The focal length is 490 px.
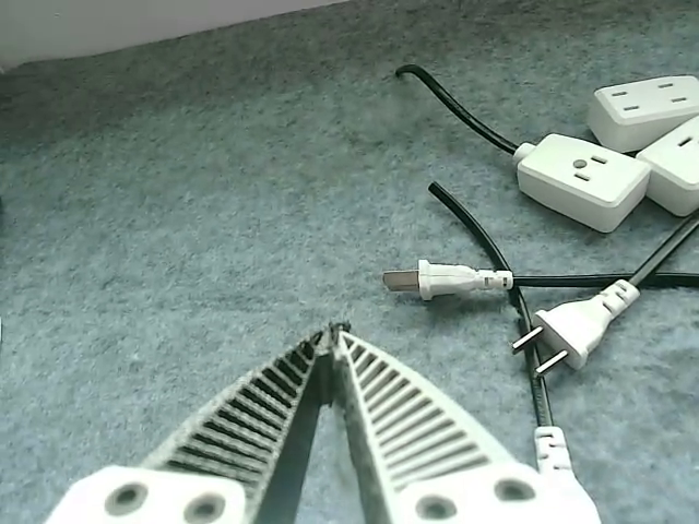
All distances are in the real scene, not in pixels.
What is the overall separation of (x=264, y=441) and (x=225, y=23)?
44.0 cm

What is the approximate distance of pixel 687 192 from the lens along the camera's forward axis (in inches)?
7.80

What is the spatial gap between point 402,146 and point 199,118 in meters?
0.165

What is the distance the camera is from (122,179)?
339mm

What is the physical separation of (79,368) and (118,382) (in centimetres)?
2.8

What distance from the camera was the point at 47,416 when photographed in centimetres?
23.5

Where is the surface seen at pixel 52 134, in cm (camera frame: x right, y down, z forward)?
(-24.2, -10.4, 40.4)

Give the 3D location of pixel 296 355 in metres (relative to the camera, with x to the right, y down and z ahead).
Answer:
(-0.012, 0.021, 0.109)

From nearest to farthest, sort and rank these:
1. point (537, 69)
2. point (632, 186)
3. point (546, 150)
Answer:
point (632, 186), point (546, 150), point (537, 69)

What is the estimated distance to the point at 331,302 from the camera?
23.1 cm

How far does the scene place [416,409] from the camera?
9.0 cm

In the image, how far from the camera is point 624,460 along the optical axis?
6.41 inches

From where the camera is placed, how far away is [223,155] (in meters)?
0.325

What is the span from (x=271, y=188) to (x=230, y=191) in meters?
0.027

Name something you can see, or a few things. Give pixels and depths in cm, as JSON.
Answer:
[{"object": "loose plug", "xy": [449, 283], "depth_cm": 20.2}, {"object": "grey table", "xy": [164, 217], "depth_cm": 30.2}]

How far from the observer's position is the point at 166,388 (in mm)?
227

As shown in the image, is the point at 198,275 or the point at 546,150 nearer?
the point at 546,150

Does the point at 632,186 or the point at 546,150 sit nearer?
the point at 632,186
